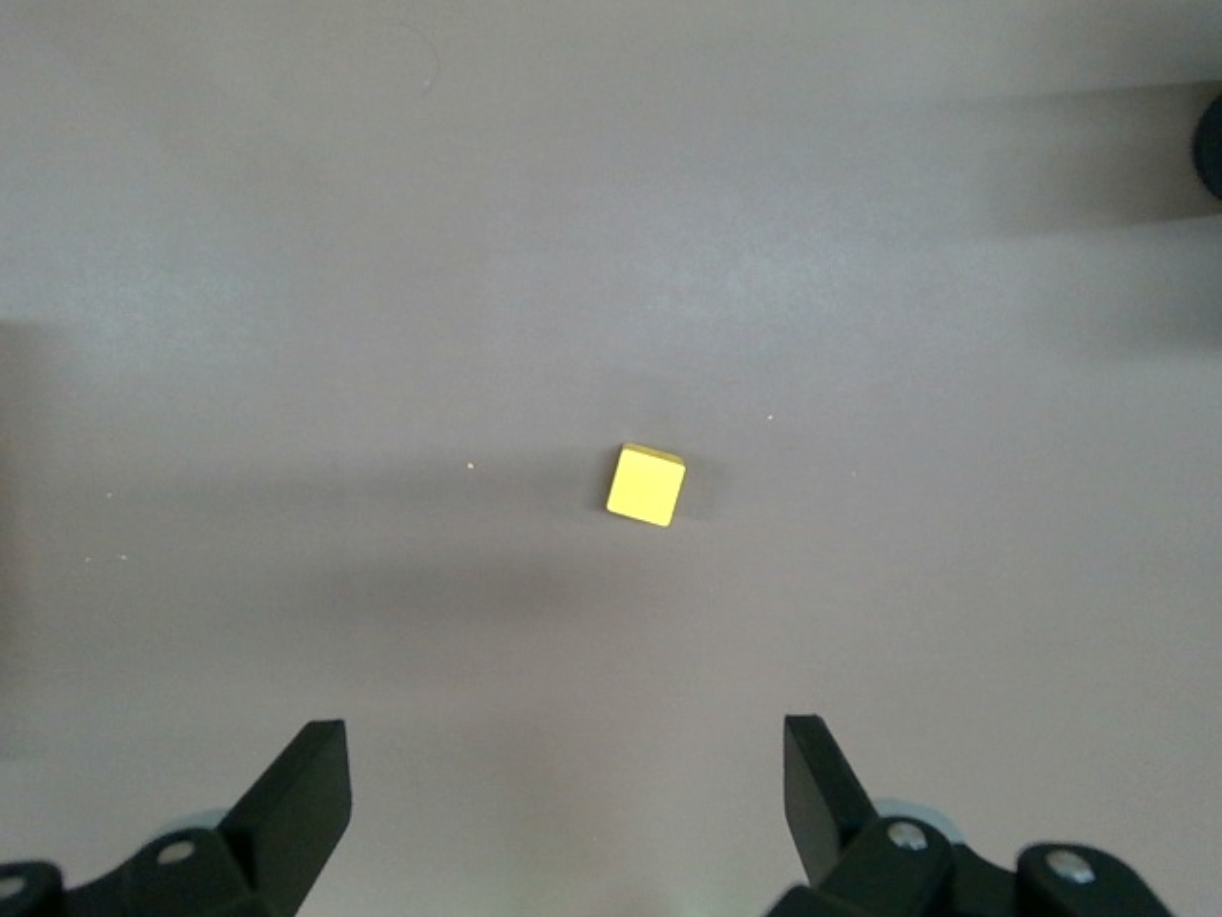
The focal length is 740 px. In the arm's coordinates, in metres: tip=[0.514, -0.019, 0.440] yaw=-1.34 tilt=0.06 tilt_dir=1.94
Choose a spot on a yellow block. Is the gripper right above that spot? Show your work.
Yellow block: pixel (646, 482)
Spot straight below the gripper: (628, 475)
Error right in the picture ~ 0.013 m
Error up in the picture ~ -0.004 m
Picture right, in the arm's axes = (cos(yaw), sin(yaw)) = (cos(-1.34), sin(-1.34)) = (0.229, -0.973)
Picture up, in the arm's axes = (-sin(yaw), cos(yaw)) = (0.973, 0.229)
Move = error right * picture right + error up * picture up = 0.013 * (0.229, -0.973) + (-0.004) * (0.973, 0.229) = (-0.001, -0.014) m
Goal = tip + move = (0.514, -0.019) + (-0.001, -0.014) = (0.513, -0.033) m
Distance to move = sqrt((-0.001)**2 + (-0.014)**2) = 0.014 m
Lined up (within 0.02 m)? 0.014 < 0.02, so yes
